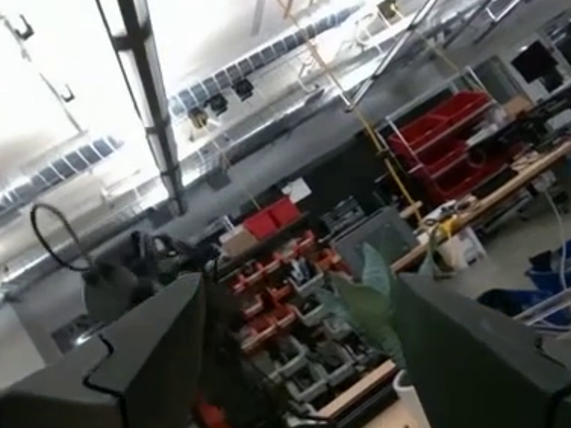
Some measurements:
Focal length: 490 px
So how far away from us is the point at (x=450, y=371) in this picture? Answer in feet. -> 0.3 ft
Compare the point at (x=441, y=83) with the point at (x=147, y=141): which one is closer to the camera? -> the point at (x=147, y=141)
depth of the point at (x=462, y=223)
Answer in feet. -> 8.0 ft
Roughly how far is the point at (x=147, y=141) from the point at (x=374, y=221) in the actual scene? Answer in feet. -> 6.4 ft
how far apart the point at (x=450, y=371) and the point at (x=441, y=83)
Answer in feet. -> 17.4 ft
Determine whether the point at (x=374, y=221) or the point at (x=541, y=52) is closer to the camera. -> the point at (x=374, y=221)
